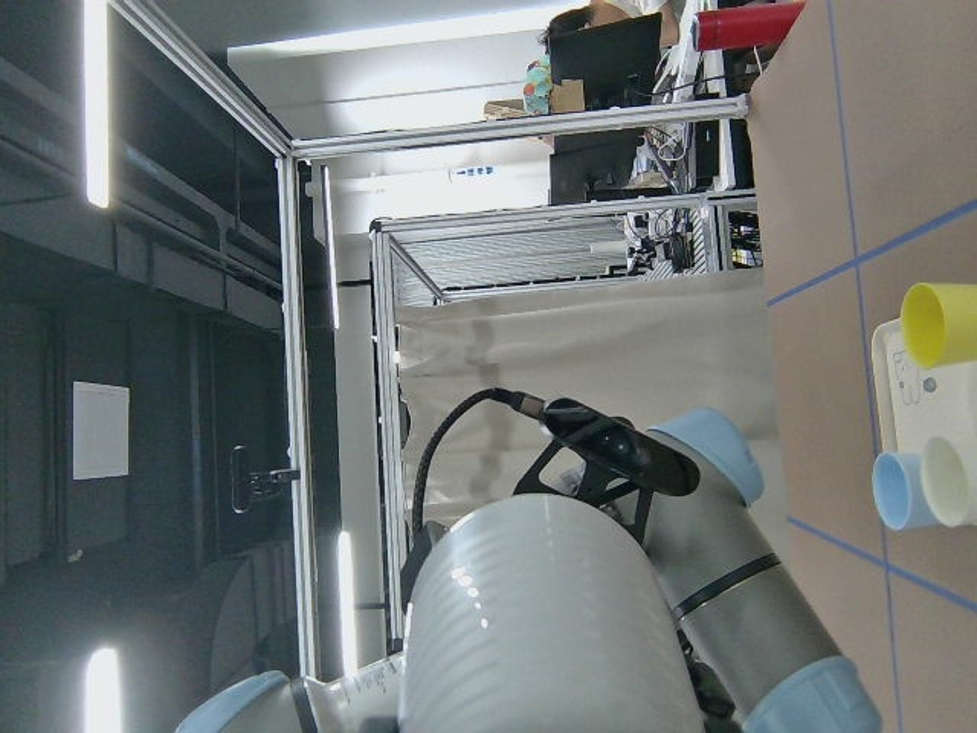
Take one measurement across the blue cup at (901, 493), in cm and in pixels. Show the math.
Actual span ≈ 7.5 cm
Opposite edges: (889, 452), (911, 527)
Span in pixels = √((911 - 889)² + (527 - 452)²) = 78 px
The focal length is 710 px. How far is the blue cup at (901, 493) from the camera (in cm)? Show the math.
Depth = focal length · actual span / span in pixels = 710 · 7.5 / 78 = 68.3 cm
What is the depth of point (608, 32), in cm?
200.3
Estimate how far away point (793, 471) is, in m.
1.255
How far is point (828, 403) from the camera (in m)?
1.072
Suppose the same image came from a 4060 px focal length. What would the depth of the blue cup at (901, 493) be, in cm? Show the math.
Depth = focal length · actual span / span in pixels = 4060 · 7.5 / 78 = 390.4 cm
